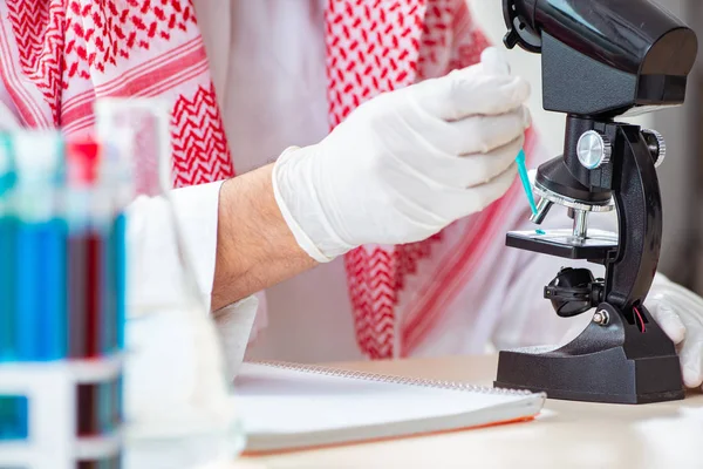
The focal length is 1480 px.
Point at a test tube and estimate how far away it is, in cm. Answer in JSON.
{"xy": [40, 246], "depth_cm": 48.4}
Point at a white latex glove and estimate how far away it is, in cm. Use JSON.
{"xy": [407, 162], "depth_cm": 73.6}
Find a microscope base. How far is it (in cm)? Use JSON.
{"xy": [600, 365], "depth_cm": 75.5}
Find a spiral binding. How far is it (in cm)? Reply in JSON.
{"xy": [396, 379], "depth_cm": 77.5}
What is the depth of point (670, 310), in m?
0.805
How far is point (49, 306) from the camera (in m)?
0.484
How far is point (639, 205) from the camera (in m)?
0.748
